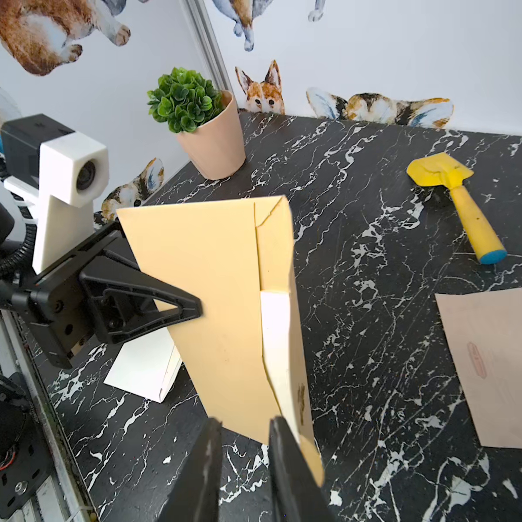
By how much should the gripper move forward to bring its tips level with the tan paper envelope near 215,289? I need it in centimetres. Roughly 8.6 cm
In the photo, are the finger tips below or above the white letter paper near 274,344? Below
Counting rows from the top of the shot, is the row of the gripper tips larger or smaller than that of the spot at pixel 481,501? Smaller
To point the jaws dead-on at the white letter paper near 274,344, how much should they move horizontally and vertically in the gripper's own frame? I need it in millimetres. Right 16 mm / down 27 mm
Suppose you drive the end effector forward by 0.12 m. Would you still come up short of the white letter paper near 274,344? No
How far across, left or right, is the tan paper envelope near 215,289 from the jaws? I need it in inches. Left 0.7 in
